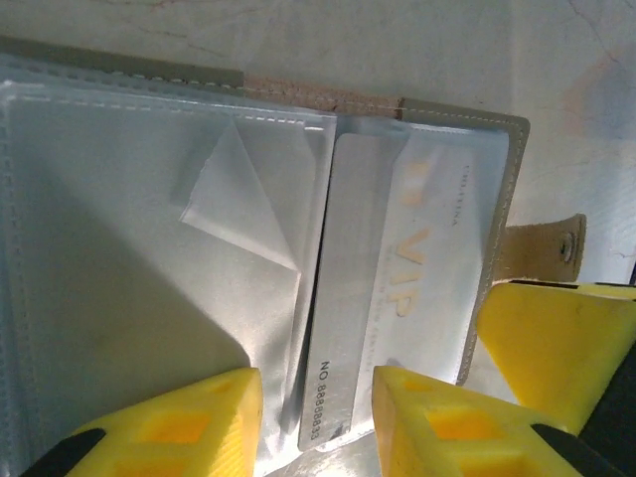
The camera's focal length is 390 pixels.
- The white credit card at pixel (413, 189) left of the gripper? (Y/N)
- N
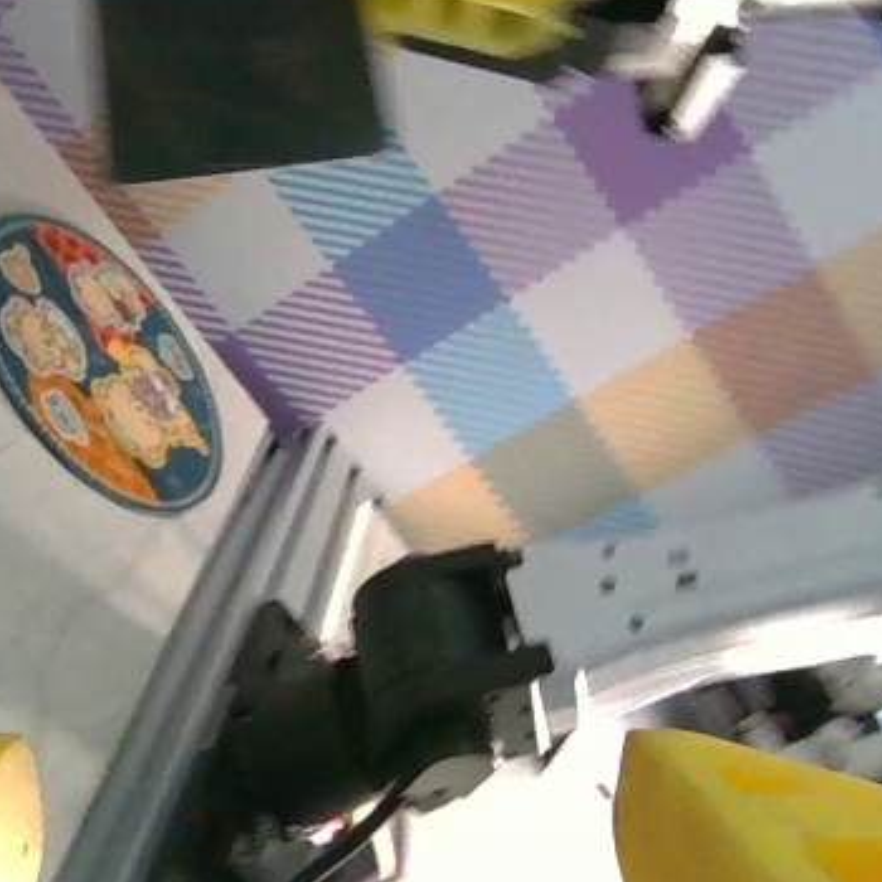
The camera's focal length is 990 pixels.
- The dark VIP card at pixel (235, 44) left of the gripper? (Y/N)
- Y
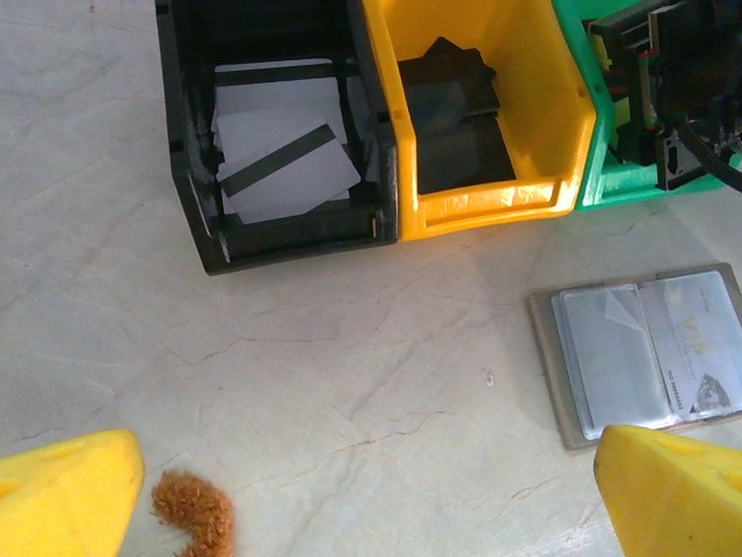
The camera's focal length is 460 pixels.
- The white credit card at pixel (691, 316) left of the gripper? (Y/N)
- N
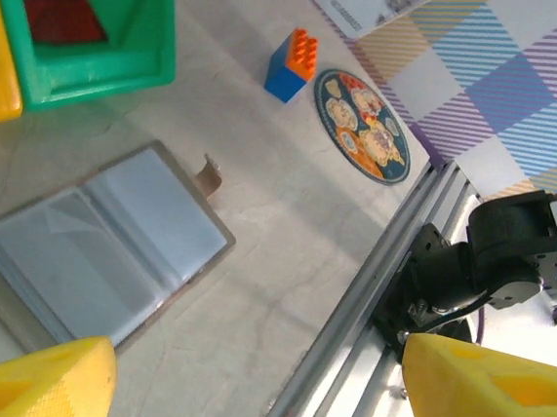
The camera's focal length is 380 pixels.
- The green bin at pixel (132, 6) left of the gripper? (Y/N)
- Y
